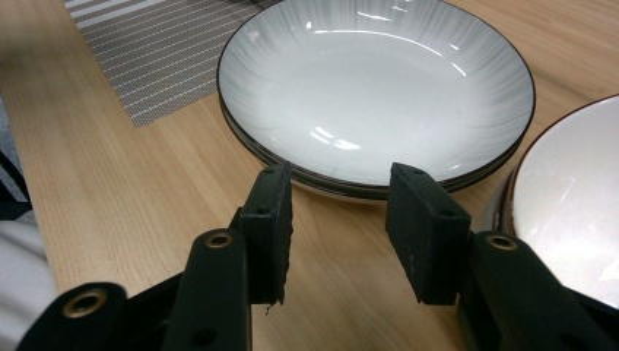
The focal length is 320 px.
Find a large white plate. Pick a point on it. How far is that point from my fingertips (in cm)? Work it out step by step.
Where the fingertips would meet: pixel (334, 193), depth ≈ 11.2 cm
Large white plate: pixel (373, 88), depth ≈ 21.4 cm
Ahead = object depth - fingertip depth = 21.4 - 11.2 = 10.2 cm
Right of the fingertips ≈ 3.4 cm
Down from the fingertips ≈ -6.5 cm
Total distance = √(ahead² + right² + down²) = √(10.2² + 3.4² + (-6.5)²) = 12.6 cm
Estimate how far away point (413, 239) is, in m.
0.082
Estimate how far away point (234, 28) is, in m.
0.277
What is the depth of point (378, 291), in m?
0.148
